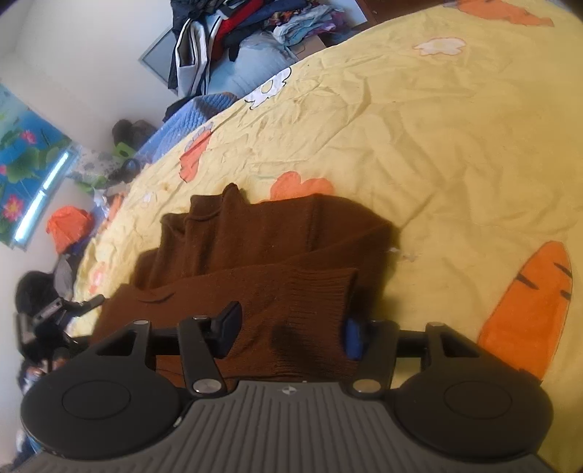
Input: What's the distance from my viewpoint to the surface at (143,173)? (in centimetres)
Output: 70.9 cm
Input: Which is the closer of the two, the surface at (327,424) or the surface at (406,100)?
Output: the surface at (327,424)
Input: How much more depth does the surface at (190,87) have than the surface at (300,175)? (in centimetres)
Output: 128.1 cm
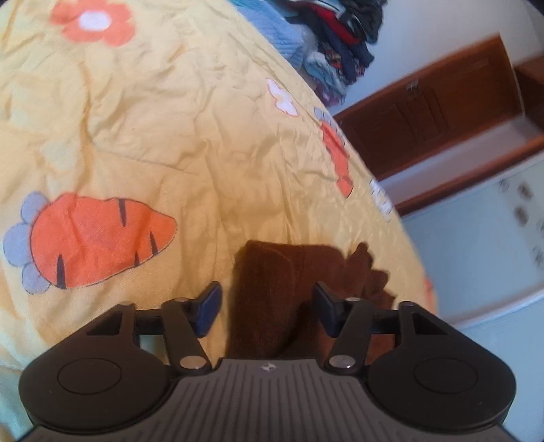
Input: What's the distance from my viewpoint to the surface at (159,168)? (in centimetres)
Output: 14.5 cm
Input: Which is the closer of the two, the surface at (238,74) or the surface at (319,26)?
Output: the surface at (238,74)
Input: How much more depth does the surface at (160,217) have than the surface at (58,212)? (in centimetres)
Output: 4.4 cm
